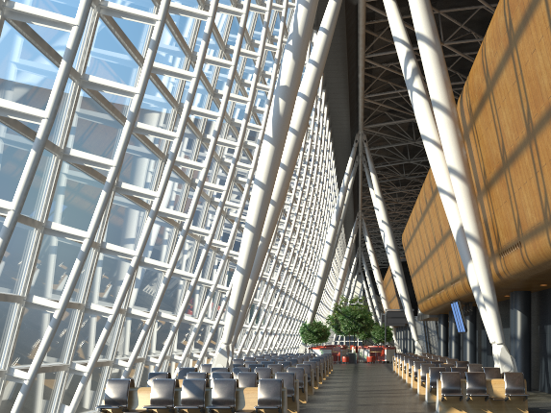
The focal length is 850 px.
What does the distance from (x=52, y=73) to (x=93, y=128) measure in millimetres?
2035

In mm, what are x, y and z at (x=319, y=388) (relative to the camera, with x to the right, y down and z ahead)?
(1379, 5748, 26408)

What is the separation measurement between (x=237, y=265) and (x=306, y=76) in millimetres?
6769

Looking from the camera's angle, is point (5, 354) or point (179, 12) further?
point (179, 12)

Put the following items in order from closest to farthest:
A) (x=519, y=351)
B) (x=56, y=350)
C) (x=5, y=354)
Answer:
(x=5, y=354) → (x=56, y=350) → (x=519, y=351)

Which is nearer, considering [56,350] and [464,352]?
[56,350]

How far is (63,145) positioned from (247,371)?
9.50 meters

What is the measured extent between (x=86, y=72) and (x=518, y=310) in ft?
53.0

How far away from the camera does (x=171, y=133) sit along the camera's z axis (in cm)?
1574

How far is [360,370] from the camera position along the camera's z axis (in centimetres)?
4172

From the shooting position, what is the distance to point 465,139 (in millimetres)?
22264

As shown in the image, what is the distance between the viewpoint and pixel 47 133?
10222 mm

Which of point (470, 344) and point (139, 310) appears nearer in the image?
point (139, 310)

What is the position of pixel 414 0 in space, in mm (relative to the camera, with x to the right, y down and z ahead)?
(3430, -4973, 21495)

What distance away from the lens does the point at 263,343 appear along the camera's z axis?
41.8 meters

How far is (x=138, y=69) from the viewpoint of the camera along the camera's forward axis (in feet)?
52.0

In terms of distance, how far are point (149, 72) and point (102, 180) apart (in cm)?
264

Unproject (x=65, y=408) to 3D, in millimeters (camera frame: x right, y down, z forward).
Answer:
(-3757, 3617, 15159)

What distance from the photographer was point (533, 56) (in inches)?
566

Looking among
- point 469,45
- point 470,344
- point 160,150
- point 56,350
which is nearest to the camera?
point 56,350

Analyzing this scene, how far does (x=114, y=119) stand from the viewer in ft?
49.8

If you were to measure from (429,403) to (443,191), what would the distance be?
22.8 ft

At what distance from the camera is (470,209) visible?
70.9 ft
